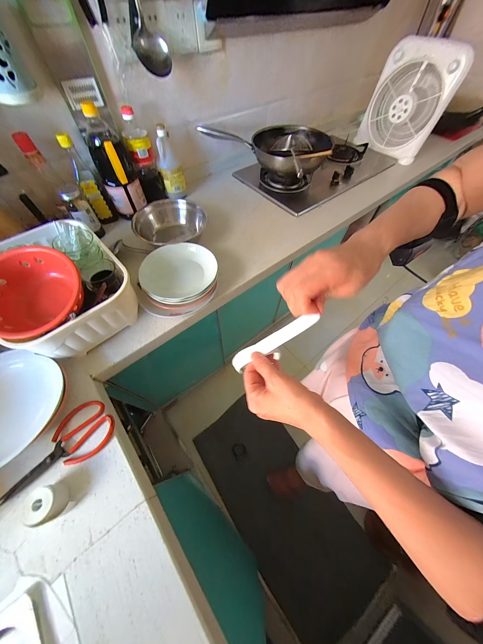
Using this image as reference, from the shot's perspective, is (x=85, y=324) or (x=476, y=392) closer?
(x=476, y=392)

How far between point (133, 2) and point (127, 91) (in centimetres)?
16.3

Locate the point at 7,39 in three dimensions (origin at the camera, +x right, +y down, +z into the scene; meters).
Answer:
(-0.461, -0.557, 0.412)

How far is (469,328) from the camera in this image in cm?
19.7

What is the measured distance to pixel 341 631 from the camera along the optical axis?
74.5 centimetres

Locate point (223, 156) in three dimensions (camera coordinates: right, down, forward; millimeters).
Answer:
(-75, -690, 872)

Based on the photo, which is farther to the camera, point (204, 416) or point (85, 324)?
point (204, 416)

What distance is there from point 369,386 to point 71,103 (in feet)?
3.106

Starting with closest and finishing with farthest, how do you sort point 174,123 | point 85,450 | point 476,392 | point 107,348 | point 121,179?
point 476,392 → point 85,450 → point 107,348 → point 121,179 → point 174,123

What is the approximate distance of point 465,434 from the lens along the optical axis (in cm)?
18.5

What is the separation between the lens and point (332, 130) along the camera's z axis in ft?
3.906

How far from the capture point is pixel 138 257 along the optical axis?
2.105ft

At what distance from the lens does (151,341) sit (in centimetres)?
52.8

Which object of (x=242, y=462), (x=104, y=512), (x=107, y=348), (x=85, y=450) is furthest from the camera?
(x=242, y=462)

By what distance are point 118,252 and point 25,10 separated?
50.0cm

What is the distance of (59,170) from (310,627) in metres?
1.720

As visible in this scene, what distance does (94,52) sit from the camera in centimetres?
52.2

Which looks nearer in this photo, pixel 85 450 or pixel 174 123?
pixel 85 450

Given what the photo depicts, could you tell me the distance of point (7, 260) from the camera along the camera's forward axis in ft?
1.360

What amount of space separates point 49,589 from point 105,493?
0.400ft

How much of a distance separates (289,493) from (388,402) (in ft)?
3.202

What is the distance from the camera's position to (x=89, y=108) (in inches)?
20.92

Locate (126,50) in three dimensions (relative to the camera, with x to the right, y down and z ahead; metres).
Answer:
(-0.302, -0.710, 0.548)
